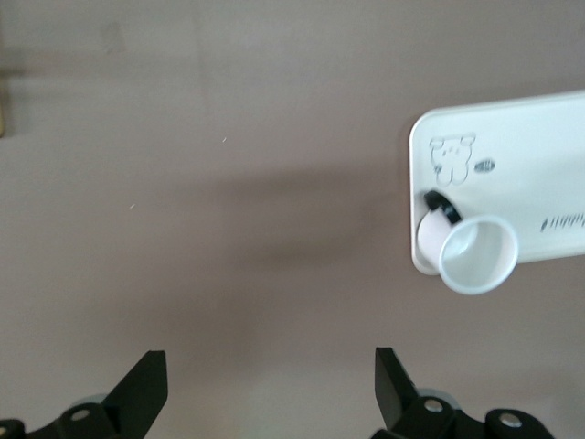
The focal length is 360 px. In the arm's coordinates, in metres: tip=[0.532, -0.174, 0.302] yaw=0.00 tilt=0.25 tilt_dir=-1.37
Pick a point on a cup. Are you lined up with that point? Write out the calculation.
Cup: at (472, 251)
Going straight down, the gripper lands at: (274, 195)
Error right in the image ≈ 0.269 m
Error up in the image ≈ -0.087 m
Image right, in the arm's axes = (cos(yaw), sin(yaw)) = (cos(0.00), sin(0.00)) = (1.000, 0.000)
Image up, in the arm's axes = (-sin(yaw), cos(yaw)) = (0.000, 1.000)
Move = error right × image right + error up × image up = 0.269 × (1.000, 0.000) + (-0.087) × (0.000, 1.000) = (0.269, -0.087) m
New position = tip + move = (0.532, -0.174) + (0.269, -0.087) = (0.801, -0.261) m
Distance to move = √(0.269² + (-0.087)²) = 0.283 m
Lined up (within 0.02 m)? 0.283 ≥ 0.02, so no
